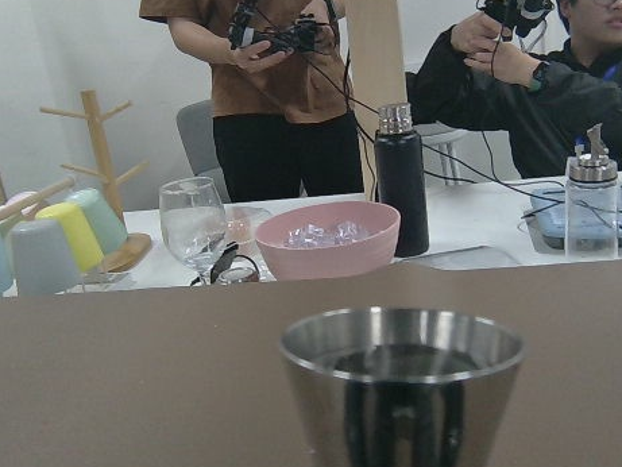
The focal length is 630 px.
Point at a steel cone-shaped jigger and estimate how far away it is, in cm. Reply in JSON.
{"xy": [402, 390], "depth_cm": 15.1}
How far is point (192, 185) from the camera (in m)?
0.72
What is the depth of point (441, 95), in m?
1.43
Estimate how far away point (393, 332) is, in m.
0.22
